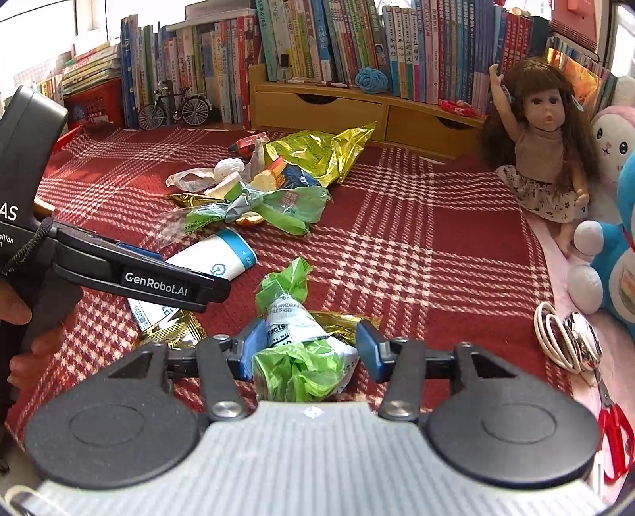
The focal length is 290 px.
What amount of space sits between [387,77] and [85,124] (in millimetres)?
715

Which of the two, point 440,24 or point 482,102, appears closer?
point 440,24

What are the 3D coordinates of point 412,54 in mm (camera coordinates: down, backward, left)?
(-326, -389, -162)

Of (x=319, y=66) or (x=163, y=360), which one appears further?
(x=319, y=66)

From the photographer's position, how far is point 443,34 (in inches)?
14.16

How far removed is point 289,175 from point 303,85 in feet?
0.917

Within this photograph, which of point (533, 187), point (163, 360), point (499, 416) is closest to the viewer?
point (499, 416)

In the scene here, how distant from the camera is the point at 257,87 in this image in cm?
48.5

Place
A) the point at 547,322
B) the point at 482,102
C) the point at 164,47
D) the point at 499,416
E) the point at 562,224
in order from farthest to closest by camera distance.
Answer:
the point at 164,47 → the point at 482,102 → the point at 562,224 → the point at 547,322 → the point at 499,416

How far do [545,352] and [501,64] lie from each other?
464 millimetres

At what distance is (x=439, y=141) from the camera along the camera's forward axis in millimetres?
457

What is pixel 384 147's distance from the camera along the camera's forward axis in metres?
0.454

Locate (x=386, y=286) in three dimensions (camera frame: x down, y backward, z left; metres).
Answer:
(0.028, -0.248, -0.062)

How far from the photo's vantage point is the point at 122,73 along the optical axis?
0.496m

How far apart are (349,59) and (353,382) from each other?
537mm

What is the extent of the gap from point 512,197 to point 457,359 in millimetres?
345

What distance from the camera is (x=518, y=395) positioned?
5.1 centimetres

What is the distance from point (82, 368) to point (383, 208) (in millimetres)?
340

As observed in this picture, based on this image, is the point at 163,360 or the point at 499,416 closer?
the point at 499,416

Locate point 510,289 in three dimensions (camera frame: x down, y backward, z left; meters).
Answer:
(0.036, -0.240, -0.190)

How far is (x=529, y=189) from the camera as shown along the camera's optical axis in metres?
0.359

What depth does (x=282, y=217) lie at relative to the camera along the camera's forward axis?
0.909 ft

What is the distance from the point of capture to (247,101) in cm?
51.0
